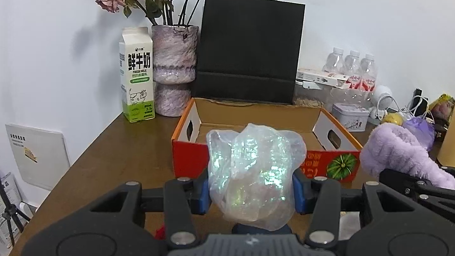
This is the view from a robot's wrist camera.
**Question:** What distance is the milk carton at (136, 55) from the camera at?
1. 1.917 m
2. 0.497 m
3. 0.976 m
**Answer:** 2

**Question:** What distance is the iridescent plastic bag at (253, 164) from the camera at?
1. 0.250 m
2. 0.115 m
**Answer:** 2

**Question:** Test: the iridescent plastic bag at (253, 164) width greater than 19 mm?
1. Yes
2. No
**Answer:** 1

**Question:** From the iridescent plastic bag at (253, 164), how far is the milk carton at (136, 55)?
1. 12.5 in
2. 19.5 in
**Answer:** 2

